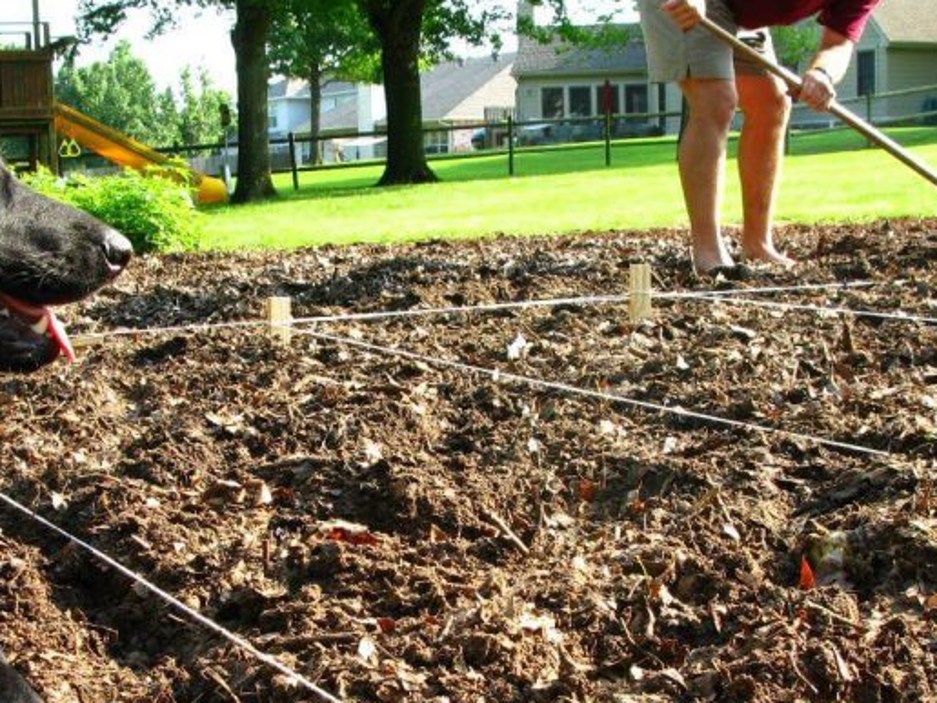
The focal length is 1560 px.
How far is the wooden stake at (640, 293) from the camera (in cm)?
656.6
